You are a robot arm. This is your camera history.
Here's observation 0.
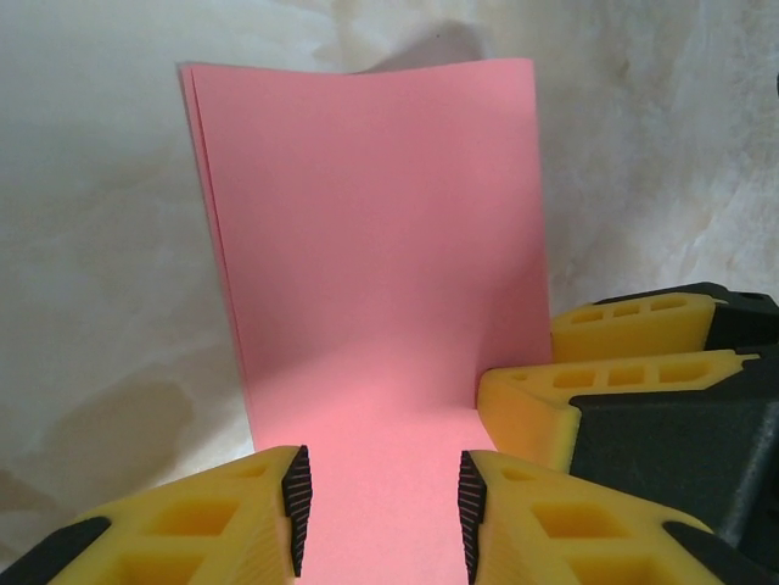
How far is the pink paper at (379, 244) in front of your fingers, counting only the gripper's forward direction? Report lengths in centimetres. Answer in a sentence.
Moving straight along its axis, the tool tip reaches the level of the pink paper at (379, 244) after 4.9 cm.

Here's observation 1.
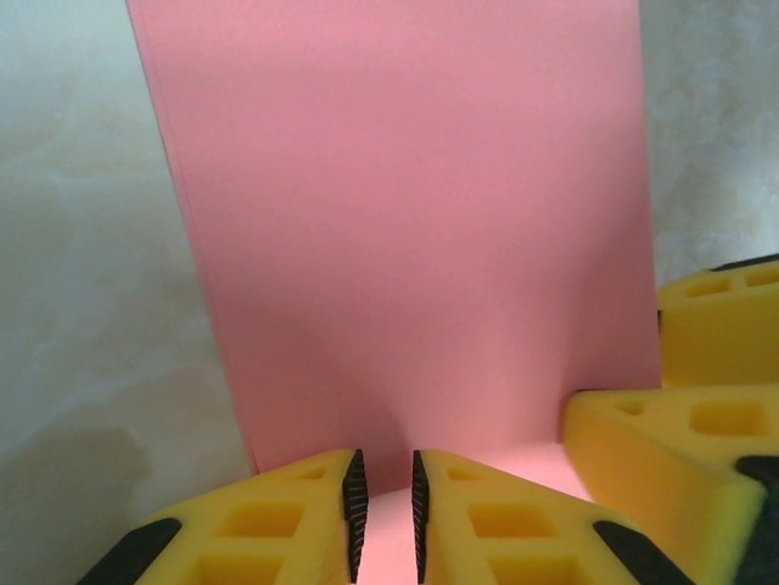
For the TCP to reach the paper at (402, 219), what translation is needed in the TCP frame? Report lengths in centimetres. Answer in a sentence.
The three-part move needed to put the fingertips on the paper at (402, 219) is 0.3 cm right, 4.5 cm up and 2.1 cm forward.

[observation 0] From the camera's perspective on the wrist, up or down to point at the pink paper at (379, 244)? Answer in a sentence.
Aiming the end effector at the pink paper at (379, 244) requires, in the camera image, a move up.

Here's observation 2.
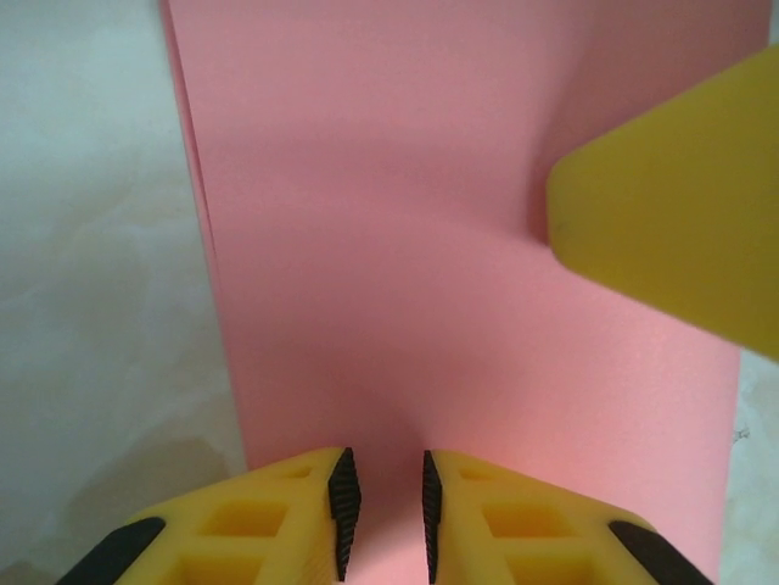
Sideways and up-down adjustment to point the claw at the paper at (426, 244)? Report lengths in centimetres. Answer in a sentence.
The horizontal and vertical correction to target the paper at (426, 244) is 0.8 cm right and 3.9 cm up.

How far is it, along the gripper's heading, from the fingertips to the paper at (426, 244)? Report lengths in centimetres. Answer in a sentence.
In the gripper's forward direction, the gap from the tips to the paper at (426, 244) measures 2.3 cm.

